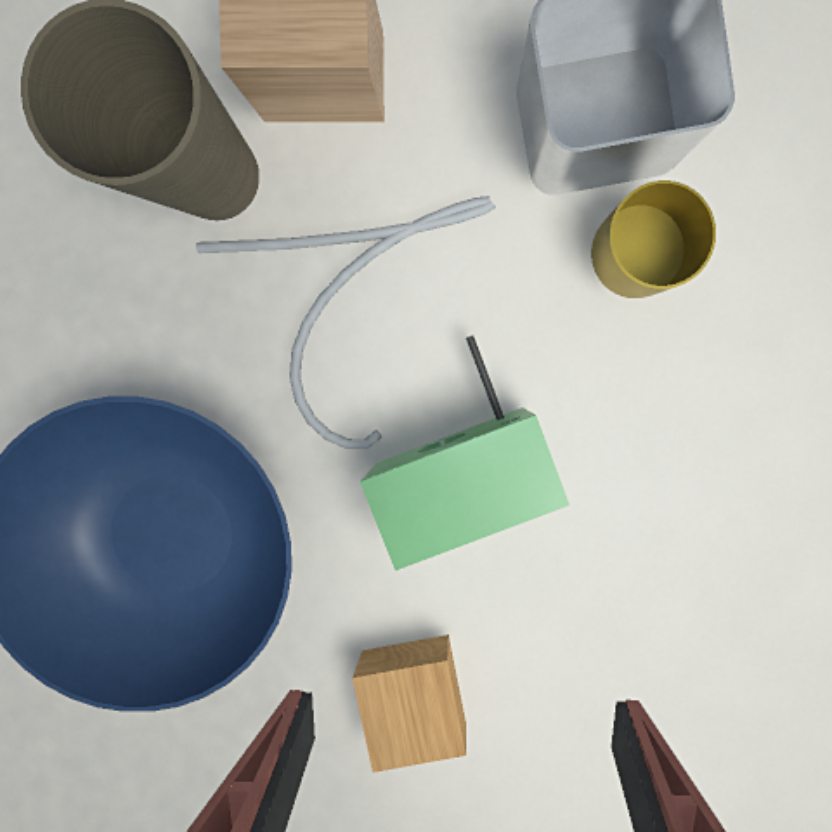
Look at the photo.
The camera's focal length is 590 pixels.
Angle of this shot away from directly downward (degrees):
6
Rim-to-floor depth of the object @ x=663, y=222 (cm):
4
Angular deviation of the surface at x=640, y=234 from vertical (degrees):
90
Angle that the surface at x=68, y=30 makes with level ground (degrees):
83
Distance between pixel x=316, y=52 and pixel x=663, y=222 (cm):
21
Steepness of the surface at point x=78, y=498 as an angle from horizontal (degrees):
37
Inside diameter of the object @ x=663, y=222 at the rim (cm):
5
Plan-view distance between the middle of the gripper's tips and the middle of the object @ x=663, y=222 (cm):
18
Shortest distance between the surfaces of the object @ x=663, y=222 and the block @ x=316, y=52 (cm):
14
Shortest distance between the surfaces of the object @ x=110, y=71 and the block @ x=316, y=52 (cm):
1
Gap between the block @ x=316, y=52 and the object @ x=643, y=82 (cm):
8
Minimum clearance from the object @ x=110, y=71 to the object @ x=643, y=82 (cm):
15
